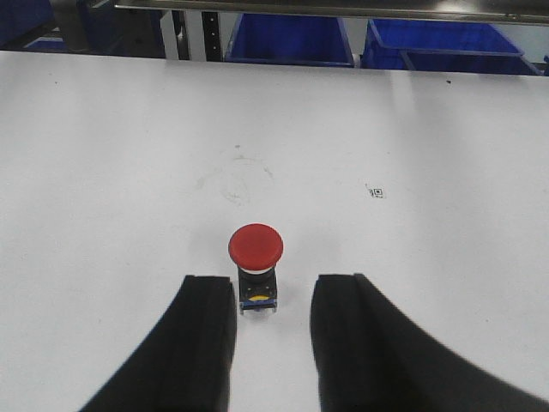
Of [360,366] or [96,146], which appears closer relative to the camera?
[360,366]

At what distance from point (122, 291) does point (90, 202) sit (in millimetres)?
107

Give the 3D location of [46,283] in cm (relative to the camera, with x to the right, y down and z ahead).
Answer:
(-18.7, 7.6, 35.5)

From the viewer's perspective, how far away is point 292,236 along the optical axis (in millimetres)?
394

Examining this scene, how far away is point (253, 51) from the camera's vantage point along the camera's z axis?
4.794 ft

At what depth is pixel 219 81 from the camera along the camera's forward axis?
54.9cm

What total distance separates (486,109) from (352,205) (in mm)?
241

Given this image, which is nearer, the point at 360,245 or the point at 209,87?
the point at 360,245

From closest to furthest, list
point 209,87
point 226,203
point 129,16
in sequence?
point 226,203
point 209,87
point 129,16

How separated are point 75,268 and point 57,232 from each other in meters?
0.05

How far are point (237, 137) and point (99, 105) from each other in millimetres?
174

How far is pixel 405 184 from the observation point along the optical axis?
0.44 m

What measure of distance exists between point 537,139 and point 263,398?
1.368 ft

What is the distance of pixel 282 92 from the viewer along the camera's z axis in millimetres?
538

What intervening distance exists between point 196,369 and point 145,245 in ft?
1.06

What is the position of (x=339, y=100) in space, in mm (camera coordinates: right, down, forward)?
(83, -114, 529)

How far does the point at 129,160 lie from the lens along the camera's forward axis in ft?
1.48

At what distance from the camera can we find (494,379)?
0.227 ft

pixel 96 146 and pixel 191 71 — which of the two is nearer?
pixel 96 146

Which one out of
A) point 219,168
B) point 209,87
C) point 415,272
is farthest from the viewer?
point 209,87

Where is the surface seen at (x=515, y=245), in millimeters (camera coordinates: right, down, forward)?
(223, 49, 394)

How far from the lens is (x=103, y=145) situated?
464 mm

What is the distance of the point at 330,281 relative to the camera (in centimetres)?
10.6
